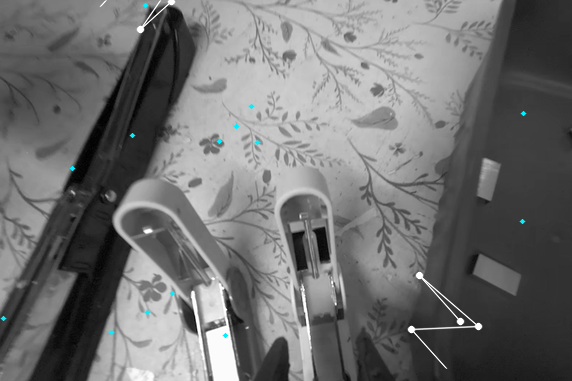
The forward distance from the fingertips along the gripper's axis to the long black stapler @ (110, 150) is 3.5 in.
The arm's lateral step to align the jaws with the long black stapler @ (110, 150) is 5.0 in to the left.
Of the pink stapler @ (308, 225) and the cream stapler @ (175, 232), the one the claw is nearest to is the pink stapler.
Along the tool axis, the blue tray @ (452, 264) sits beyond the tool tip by 0.2 in.
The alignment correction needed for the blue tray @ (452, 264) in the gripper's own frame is 1.8 in to the right and 1.3 in up.
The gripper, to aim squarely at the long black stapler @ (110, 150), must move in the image up.
